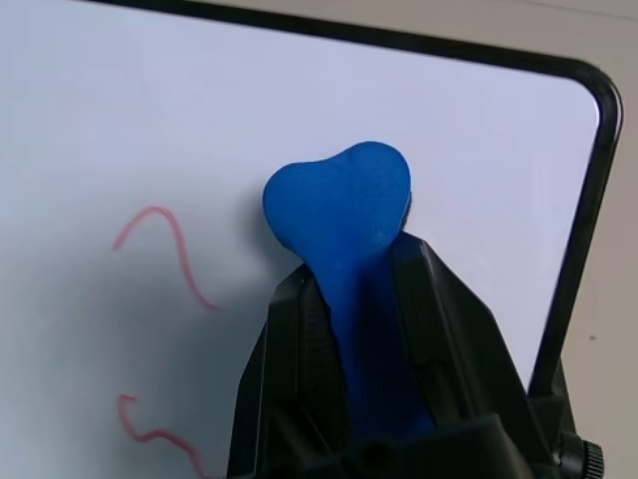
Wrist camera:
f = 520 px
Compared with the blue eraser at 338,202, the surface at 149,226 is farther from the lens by 5.0 cm.
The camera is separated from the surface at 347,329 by 11.9 cm.
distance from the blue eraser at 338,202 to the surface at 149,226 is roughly 8.0 cm
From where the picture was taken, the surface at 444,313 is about 9.3 cm away.
